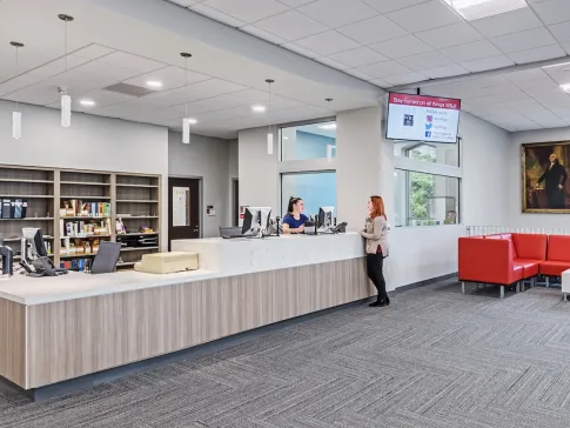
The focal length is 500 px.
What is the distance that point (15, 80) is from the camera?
21.6ft

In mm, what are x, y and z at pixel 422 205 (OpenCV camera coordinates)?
(2520, -169, 9126)

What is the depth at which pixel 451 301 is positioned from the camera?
7594 mm

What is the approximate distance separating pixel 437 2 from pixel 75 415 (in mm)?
4500

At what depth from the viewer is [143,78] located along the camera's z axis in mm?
6486

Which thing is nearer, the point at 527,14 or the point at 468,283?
the point at 527,14

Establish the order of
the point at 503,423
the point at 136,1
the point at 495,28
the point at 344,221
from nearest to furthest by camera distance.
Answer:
the point at 503,423 < the point at 136,1 < the point at 495,28 < the point at 344,221

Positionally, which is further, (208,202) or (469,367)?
(208,202)

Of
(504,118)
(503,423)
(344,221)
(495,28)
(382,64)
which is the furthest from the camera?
(504,118)

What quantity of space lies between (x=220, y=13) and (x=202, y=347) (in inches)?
129

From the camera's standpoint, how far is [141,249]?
1000 centimetres

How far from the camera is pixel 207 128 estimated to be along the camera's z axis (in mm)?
10466

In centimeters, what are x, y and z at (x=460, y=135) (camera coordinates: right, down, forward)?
(352, -157, 992)

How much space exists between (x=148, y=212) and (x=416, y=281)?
5.37 meters

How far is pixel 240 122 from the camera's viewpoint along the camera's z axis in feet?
32.1

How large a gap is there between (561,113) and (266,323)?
25.5 feet

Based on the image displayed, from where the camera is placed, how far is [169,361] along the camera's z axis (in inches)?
189

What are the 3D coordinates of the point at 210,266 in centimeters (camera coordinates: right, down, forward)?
(-74, 52, 516)

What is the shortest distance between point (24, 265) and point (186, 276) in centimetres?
160

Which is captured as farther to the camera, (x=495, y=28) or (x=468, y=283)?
(x=468, y=283)

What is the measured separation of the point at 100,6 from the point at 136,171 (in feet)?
19.0

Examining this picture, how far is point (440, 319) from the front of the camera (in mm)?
6423

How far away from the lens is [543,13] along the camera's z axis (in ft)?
15.7
